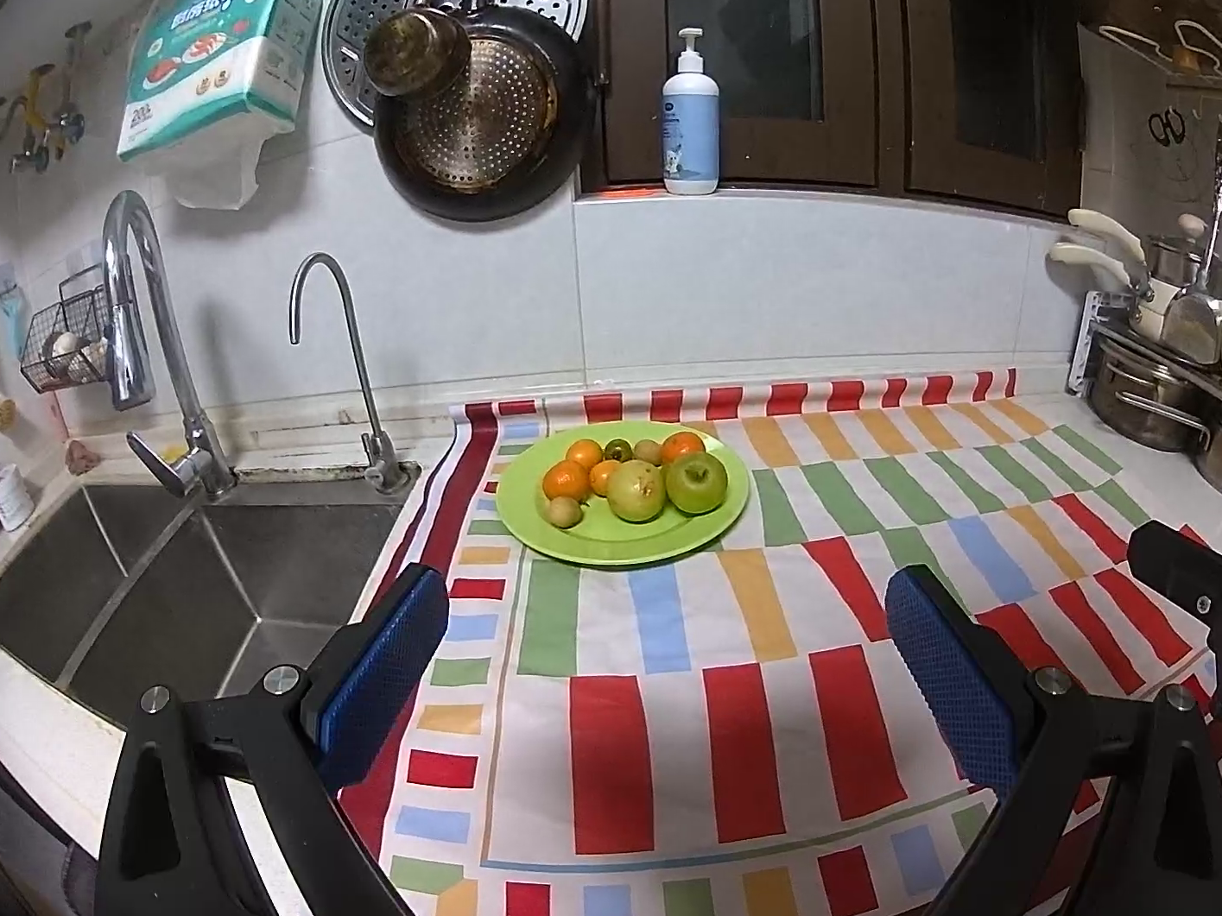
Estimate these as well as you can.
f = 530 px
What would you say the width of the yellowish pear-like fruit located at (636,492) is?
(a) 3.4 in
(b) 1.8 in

b

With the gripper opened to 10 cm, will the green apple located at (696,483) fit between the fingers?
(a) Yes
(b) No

a

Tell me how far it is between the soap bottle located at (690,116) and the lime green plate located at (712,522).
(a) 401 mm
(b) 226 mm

a

